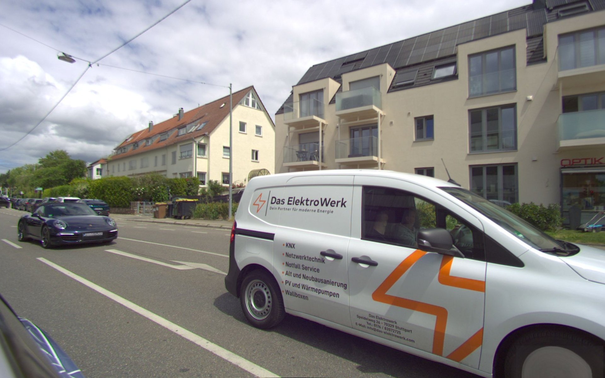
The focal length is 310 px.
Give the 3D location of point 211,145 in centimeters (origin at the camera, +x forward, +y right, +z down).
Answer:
(3250, -889, -424)

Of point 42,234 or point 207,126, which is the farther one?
point 207,126

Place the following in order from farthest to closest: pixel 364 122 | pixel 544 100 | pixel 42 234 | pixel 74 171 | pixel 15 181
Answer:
pixel 15 181 → pixel 74 171 → pixel 364 122 → pixel 544 100 → pixel 42 234

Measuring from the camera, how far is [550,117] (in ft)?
45.8

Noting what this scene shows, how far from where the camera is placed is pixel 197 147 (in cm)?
3185

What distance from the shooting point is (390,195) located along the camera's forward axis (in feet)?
9.15

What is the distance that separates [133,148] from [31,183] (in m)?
18.2

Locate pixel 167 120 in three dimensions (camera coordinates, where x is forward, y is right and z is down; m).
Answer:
(51.29, -21.20, -10.63)

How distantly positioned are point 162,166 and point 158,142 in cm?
488

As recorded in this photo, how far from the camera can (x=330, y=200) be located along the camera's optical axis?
3.19 m

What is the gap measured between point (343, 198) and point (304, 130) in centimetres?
1864

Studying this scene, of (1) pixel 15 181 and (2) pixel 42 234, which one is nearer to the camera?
(2) pixel 42 234

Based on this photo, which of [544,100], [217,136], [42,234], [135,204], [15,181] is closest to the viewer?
[42,234]

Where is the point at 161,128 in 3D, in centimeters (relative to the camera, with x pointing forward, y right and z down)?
(4931, -2144, -902)

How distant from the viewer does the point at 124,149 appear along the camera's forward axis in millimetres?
52064

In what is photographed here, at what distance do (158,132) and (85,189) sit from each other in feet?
50.0

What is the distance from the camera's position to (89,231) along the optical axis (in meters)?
9.38

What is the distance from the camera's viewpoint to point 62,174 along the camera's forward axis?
171 ft

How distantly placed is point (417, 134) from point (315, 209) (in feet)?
52.6

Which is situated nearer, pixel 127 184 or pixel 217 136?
pixel 127 184

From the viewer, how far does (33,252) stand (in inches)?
325

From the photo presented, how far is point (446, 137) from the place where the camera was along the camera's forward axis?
16334 millimetres

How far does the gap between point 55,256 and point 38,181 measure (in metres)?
56.9
